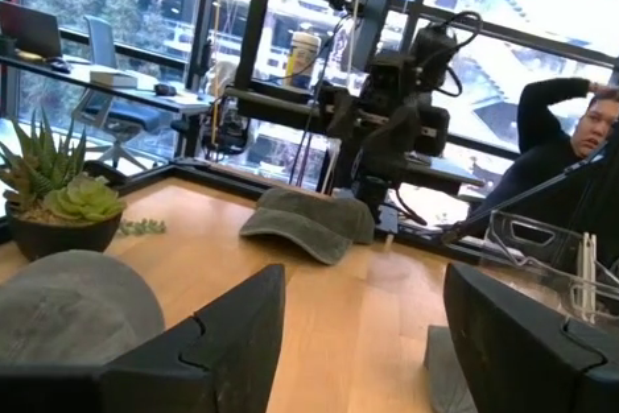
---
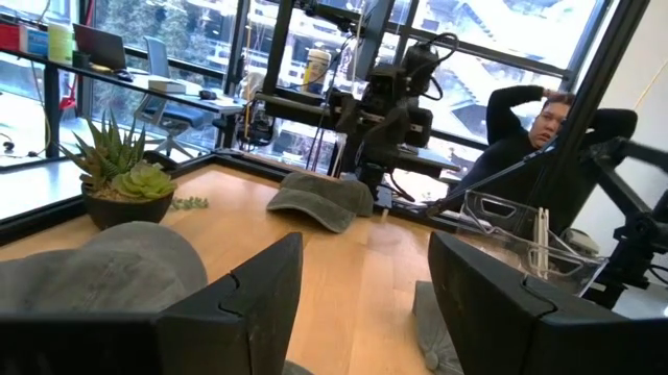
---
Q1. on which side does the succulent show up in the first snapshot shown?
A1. Left

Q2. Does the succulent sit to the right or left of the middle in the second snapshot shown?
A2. Left

